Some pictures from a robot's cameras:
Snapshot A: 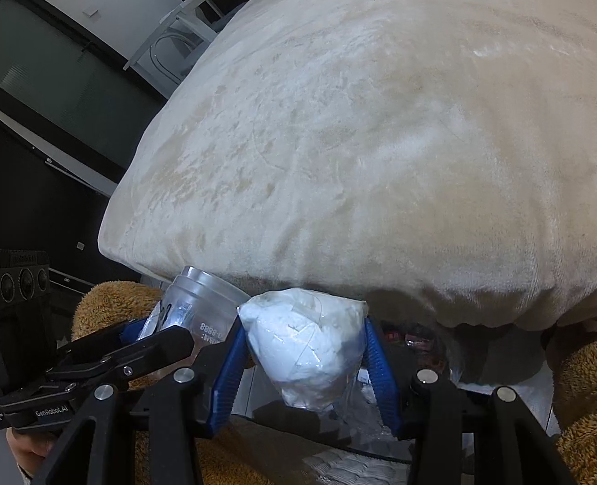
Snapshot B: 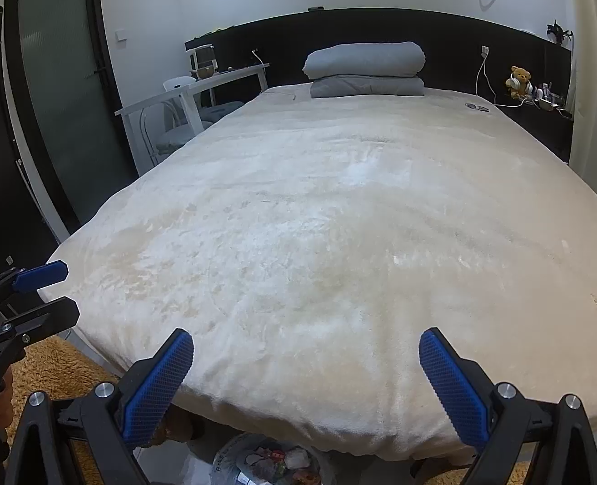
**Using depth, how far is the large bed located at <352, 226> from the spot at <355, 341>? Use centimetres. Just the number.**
19.0

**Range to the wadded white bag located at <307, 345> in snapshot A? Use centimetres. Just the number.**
8.8

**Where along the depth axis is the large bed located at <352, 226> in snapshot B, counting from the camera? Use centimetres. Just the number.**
42.7

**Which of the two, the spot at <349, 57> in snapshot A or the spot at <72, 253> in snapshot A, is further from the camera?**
spot at <72, 253> in snapshot A

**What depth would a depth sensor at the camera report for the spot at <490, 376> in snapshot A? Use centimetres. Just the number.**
42.7

